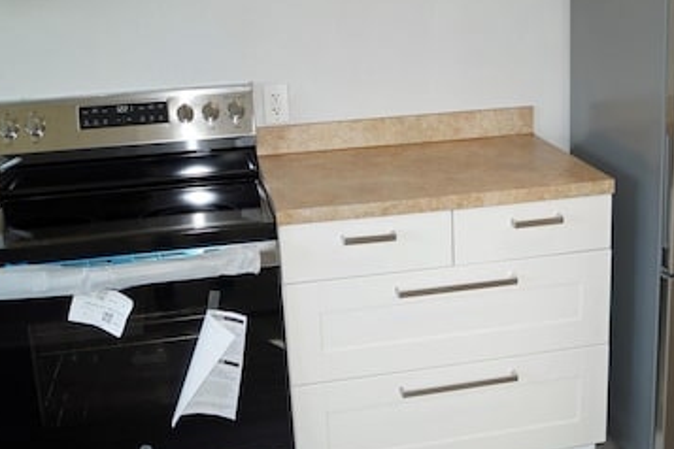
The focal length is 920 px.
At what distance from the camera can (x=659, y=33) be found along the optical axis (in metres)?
2.17

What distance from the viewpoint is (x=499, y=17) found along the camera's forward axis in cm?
279

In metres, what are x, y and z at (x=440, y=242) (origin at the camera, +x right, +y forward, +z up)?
(0.27, 2.33, -0.05)

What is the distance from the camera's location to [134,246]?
2173mm

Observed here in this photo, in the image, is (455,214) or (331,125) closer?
(455,214)

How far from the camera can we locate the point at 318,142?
9.17 ft

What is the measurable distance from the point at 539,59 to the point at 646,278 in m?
0.82

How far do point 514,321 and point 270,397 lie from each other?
0.67m

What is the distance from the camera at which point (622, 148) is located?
8.13 feet

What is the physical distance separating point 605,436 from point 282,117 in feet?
4.34

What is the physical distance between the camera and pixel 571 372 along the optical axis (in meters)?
2.52

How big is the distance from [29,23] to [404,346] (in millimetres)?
1366

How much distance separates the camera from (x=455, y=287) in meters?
2.38

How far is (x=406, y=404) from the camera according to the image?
2.46 m

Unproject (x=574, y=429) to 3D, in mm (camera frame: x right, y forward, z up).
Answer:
(674, 2578, -580)

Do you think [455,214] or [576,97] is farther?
[576,97]

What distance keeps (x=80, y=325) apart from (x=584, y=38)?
5.30ft

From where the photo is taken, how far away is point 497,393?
2.50m

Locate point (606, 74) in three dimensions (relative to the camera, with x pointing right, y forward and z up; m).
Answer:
(0.76, 2.53, 0.42)

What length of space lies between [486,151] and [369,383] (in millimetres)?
777
